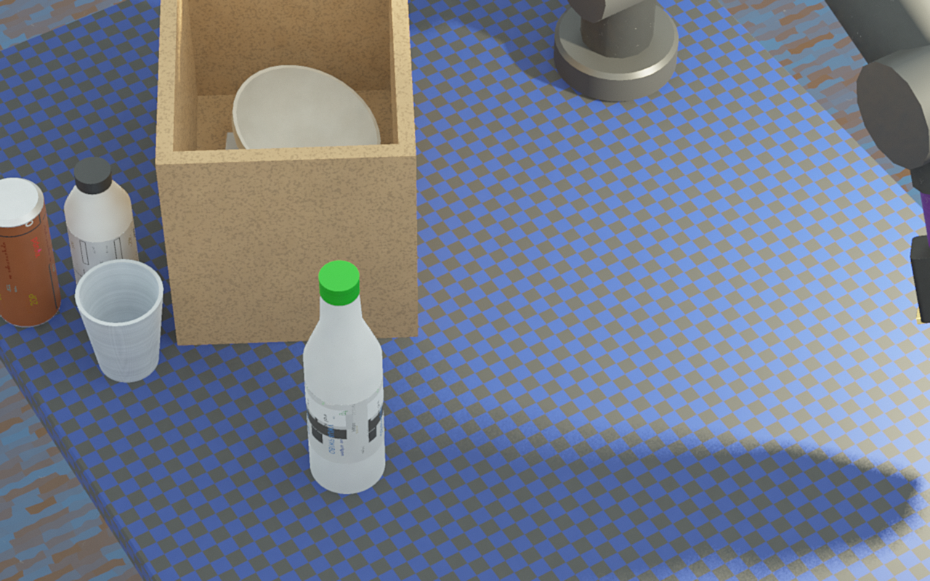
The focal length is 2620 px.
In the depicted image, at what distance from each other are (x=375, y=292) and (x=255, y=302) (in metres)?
0.098

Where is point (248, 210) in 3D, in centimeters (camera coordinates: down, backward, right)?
(-6.2, -205.6, -17.0)

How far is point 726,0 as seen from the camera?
11.926 ft

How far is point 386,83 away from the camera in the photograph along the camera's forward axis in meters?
2.362

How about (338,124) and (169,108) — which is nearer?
(169,108)

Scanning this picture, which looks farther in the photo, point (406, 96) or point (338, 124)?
point (338, 124)

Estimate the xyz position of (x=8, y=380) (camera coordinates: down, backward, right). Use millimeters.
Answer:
(110, -3192, -556)

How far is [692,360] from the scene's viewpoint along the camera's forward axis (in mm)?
2171

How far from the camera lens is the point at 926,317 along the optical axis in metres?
2.021

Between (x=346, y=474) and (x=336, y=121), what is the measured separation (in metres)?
0.389

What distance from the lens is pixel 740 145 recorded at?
2330 millimetres

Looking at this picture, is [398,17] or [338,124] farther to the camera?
[338,124]

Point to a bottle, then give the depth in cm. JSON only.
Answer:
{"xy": [344, 388], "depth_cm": 197.8}

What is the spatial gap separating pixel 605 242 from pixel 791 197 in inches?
6.80

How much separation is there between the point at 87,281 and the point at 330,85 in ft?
1.044

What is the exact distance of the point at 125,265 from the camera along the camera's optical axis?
2.127 m

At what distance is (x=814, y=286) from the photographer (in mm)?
2225

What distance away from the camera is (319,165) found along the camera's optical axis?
2021mm
